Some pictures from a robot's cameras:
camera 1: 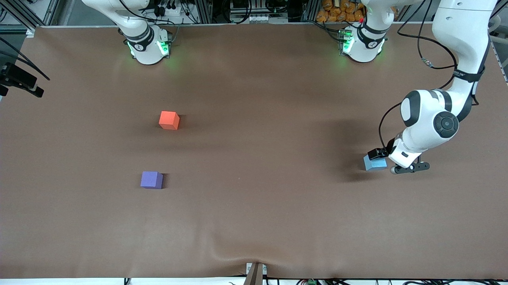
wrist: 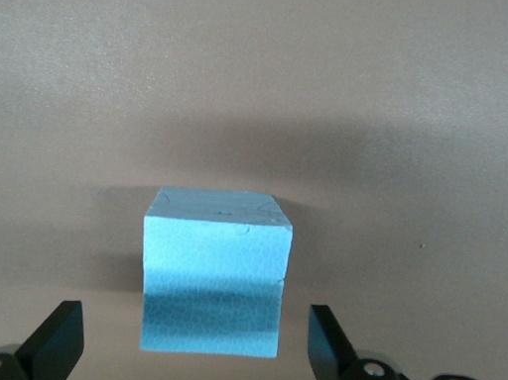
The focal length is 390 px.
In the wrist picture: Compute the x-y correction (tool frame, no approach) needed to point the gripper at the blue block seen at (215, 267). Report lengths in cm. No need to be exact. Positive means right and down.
1, -3
